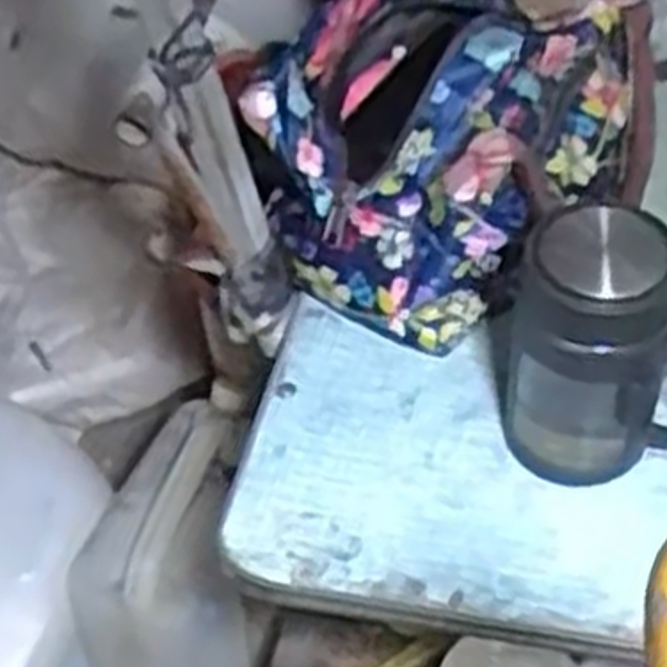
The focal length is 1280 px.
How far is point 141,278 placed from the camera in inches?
54.39

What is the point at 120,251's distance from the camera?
1396mm

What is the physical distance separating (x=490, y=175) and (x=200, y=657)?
494mm

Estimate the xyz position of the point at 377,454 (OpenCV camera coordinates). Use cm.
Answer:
(2.5, 6.7, 70.8)

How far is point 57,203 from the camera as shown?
58.11 inches

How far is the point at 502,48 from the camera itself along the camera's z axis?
0.70 meters

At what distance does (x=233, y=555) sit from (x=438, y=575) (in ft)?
0.35

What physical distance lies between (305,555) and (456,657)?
18.8 cm

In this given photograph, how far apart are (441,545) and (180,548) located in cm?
38.2

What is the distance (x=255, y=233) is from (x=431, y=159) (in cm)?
11.4

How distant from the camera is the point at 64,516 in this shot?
99.5cm

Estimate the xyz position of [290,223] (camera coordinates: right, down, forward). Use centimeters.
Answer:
(-2.4, -6.4, 77.4)

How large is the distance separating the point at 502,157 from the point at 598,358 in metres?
0.12

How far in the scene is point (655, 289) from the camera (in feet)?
1.94

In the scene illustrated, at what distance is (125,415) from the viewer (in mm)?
1399

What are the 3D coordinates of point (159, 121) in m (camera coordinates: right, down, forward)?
(-0.092, -0.111, 0.711)

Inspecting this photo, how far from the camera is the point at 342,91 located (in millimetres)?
811

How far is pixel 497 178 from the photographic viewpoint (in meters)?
0.67
